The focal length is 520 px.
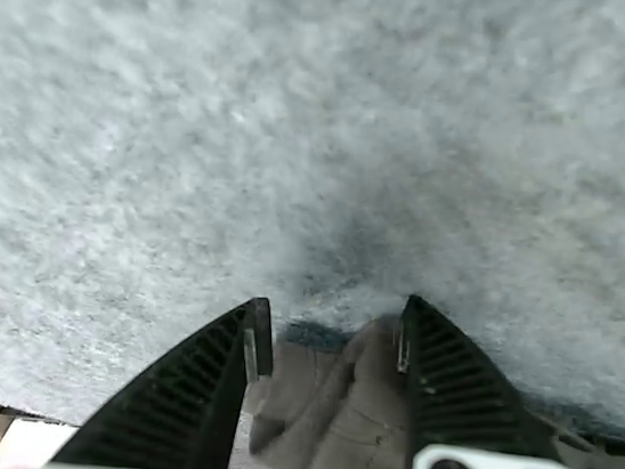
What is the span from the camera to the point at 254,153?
99 mm

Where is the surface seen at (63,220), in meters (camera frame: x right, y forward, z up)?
(-0.061, 0.126, 0.003)

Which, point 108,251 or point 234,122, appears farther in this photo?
point 108,251

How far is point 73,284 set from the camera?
0.486 feet

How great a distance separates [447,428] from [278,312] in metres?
0.062

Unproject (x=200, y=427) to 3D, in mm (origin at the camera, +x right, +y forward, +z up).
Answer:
(-19, 89, -33)

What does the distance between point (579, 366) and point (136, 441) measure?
0.108 m

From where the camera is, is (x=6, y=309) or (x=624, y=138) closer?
(x=624, y=138)

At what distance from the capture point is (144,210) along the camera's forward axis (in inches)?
4.61

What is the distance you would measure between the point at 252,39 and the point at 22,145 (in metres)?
0.059

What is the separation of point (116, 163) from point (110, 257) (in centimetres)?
3.6

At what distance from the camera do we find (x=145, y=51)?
0.086 m

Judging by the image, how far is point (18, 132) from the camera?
4.14 inches

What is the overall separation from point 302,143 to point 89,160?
1.85 inches

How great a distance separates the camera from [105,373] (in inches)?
7.64

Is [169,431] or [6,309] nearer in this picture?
[169,431]

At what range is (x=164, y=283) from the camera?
0.139 meters

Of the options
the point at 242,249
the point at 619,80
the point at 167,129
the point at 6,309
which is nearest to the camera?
the point at 619,80

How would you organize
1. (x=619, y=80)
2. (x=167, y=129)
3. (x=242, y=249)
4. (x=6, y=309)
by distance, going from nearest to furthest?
(x=619, y=80) → (x=167, y=129) → (x=242, y=249) → (x=6, y=309)

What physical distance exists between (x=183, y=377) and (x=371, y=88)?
6.4 cm

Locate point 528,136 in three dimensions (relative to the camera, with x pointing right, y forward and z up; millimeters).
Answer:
(35, 86, 16)

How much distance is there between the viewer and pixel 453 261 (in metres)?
0.112

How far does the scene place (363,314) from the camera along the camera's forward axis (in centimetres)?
13.2
